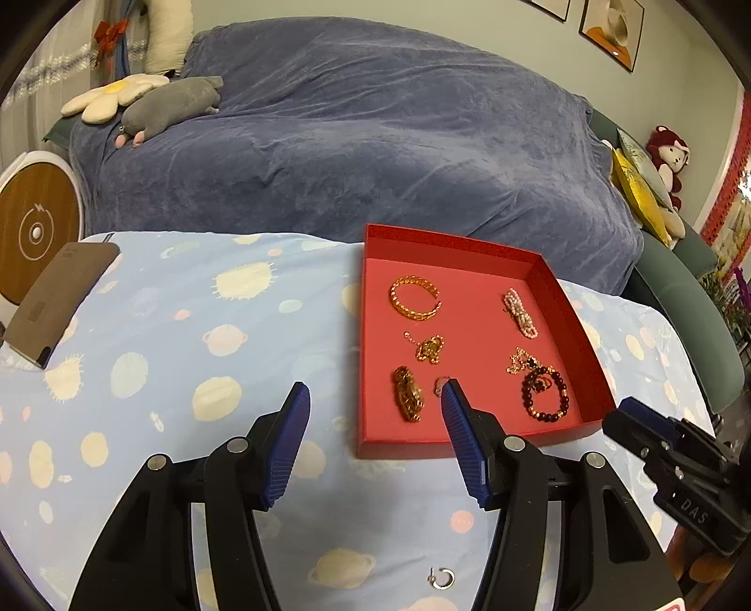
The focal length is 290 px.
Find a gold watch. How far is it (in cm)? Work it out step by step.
Location: (409, 394)
Endpoints: (398, 367), (417, 422)
Size in the image = √((417 - 398)² + (422 - 367)²) = 58 px
Real size ≈ 4.9 cm
Depth = focal length × real size / size in the image = 290 × 4.9 / 58 = 24.5 cm
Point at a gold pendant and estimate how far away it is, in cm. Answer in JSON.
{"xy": [430, 349], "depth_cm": 26.9}
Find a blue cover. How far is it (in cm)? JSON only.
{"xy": [376, 141], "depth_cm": 70.3}
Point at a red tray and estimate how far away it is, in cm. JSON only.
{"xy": [559, 325], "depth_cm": 30.1}
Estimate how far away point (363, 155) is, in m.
0.674
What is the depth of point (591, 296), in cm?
40.9
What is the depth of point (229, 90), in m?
0.836
